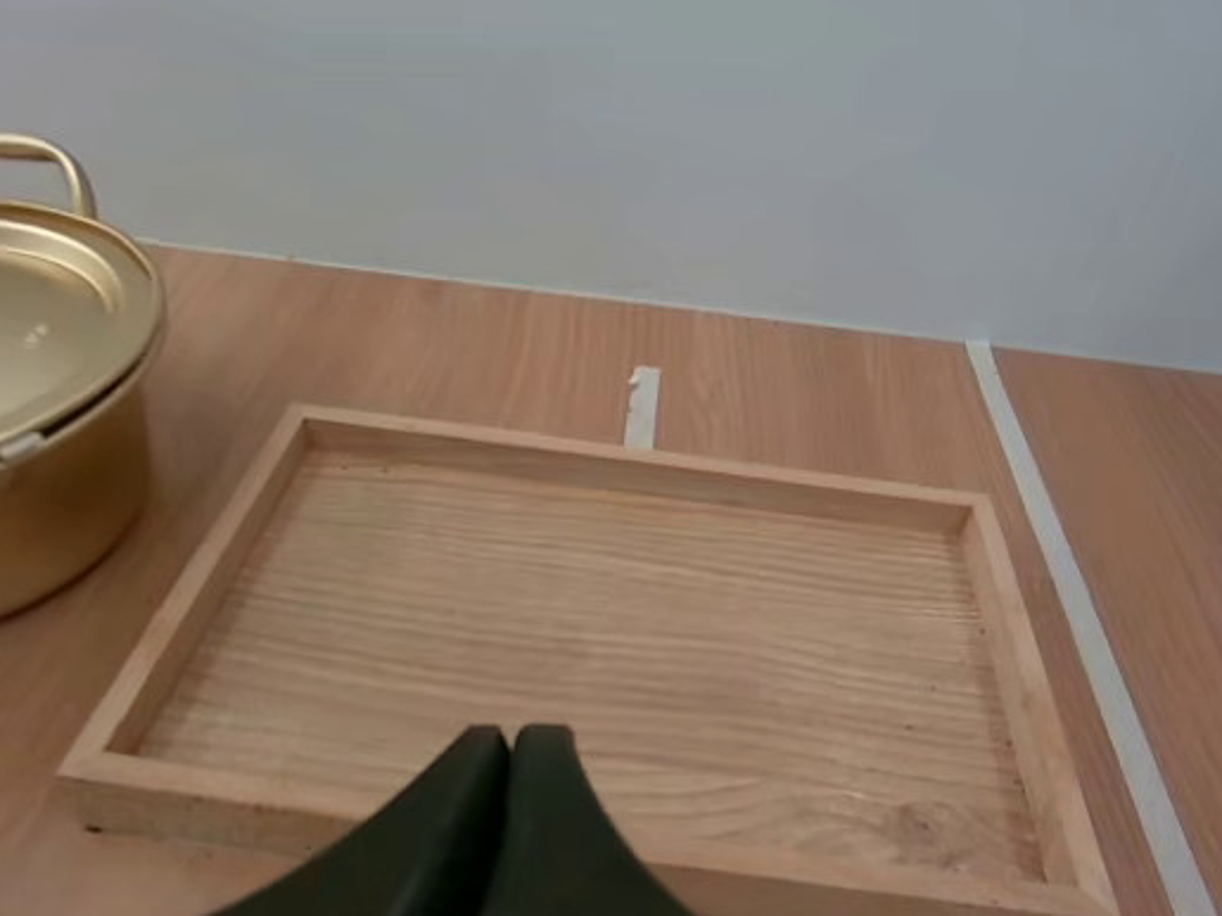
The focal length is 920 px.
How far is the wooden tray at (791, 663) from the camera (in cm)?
26.3
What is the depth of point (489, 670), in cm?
27.7
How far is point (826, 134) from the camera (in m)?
0.405
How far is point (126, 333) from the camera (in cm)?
28.1
